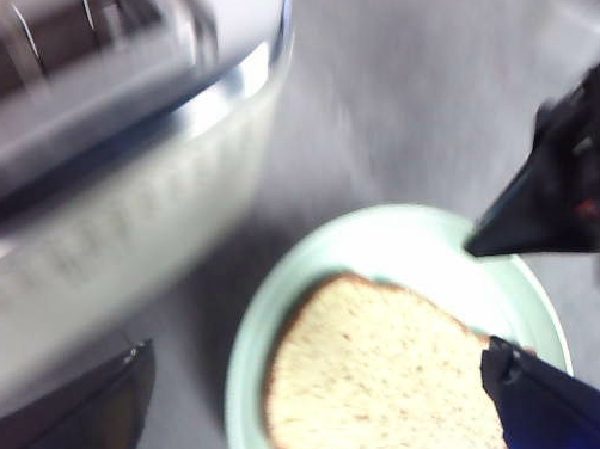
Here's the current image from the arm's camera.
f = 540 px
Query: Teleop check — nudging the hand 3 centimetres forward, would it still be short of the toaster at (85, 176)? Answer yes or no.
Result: yes
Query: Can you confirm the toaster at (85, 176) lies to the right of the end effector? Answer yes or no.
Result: no
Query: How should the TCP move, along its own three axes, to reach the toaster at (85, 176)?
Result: left 8.7 centimetres, then up 2.6 centimetres, then forward 8.3 centimetres
